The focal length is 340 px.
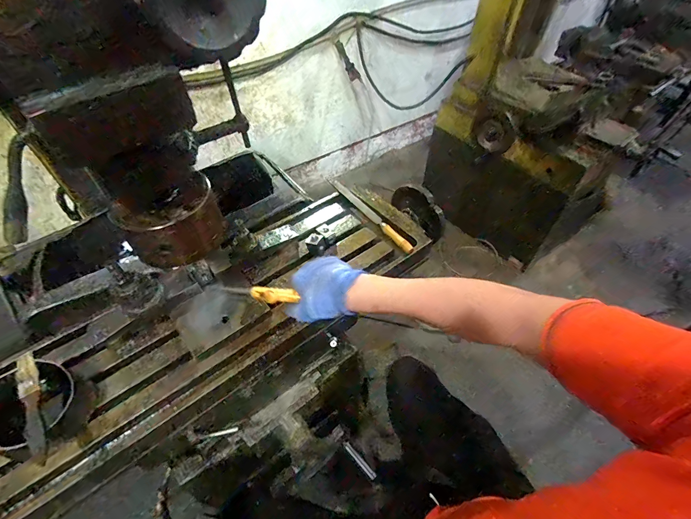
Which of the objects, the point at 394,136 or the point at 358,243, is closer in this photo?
the point at 358,243

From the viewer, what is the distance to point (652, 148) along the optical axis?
119.3 cm

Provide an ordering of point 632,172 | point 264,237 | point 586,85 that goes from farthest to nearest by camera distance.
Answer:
point 632,172, point 586,85, point 264,237

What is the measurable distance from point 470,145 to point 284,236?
132.0 centimetres

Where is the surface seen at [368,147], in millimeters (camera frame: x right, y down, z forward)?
(155, -750, 2262)

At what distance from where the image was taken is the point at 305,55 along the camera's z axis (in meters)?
1.673

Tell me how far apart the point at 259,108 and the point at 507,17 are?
116.8cm

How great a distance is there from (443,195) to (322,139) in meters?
0.792

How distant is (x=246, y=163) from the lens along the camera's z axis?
0.780m

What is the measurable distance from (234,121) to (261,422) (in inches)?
19.42

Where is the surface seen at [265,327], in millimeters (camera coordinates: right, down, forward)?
(-126, 107, 534)

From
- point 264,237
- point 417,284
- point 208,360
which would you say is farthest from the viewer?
point 264,237

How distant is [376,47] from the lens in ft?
5.818

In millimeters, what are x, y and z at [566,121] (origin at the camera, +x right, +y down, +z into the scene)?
(714, -446, 1095)

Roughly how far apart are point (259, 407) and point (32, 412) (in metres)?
0.309

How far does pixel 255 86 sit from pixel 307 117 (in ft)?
1.055

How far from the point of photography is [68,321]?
577 millimetres

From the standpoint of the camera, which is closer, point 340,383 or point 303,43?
point 340,383

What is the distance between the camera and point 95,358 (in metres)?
0.507

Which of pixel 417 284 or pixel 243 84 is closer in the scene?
pixel 417 284

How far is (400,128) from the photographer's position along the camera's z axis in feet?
7.863

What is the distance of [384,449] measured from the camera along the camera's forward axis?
627mm

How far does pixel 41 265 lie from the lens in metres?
0.612
